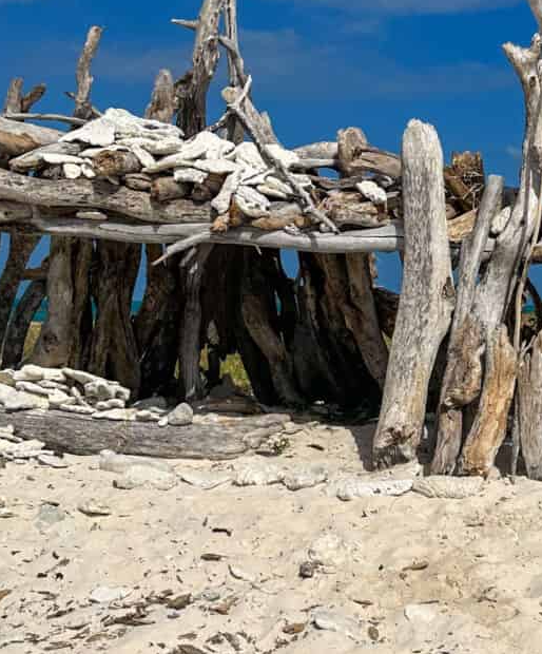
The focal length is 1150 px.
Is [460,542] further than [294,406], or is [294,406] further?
[294,406]

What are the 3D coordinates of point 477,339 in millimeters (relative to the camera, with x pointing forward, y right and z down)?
(7939, 1439, 84)

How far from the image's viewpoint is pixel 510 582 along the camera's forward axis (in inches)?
235

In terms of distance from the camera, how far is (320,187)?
29.7 feet

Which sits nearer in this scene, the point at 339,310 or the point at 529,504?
the point at 529,504

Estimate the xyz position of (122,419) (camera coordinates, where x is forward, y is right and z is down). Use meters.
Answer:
(9.29, -1.17, 0.74)

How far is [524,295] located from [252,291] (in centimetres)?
272

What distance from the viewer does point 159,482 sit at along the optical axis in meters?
7.97

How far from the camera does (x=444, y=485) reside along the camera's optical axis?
7395 mm

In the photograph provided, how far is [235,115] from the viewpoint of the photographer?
9879 millimetres

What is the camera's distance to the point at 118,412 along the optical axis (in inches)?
372

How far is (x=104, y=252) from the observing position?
10503 mm

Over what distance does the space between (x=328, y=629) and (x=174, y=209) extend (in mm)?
4215

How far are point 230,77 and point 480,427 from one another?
4.08 meters

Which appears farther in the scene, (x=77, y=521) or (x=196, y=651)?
(x=77, y=521)

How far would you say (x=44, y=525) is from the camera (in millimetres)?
7339

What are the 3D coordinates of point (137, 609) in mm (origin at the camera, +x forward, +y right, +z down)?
(6128, -703, 1496)

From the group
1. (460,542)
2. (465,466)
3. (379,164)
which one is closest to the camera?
(460,542)

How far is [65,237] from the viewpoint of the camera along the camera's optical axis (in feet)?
33.6

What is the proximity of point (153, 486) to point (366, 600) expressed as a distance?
2.38m

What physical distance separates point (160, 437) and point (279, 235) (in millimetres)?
1750

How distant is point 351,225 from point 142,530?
9.67 ft

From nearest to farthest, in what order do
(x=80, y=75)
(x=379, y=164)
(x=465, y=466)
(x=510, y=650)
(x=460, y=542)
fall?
(x=510, y=650) → (x=460, y=542) → (x=465, y=466) → (x=379, y=164) → (x=80, y=75)
